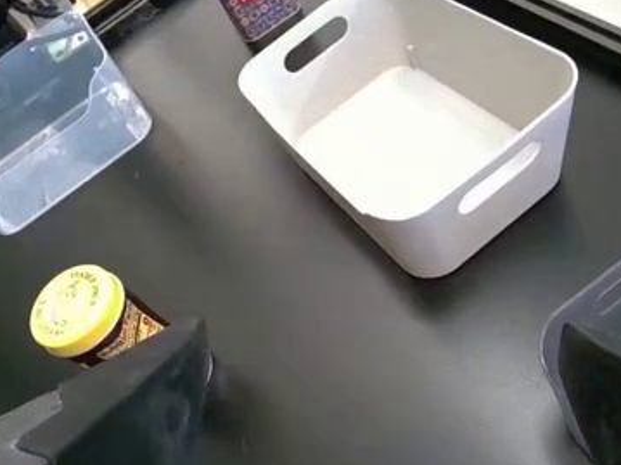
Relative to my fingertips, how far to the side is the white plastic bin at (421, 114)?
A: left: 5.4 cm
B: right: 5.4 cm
B
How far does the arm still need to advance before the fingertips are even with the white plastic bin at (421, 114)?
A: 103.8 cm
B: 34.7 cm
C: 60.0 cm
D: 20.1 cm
B
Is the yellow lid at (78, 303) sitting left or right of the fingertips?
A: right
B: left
B
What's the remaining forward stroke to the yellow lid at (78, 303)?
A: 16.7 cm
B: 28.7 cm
A
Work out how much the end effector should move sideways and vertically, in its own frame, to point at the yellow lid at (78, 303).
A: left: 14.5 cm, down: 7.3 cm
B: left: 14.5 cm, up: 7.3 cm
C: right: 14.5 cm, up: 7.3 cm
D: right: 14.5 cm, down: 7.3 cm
A
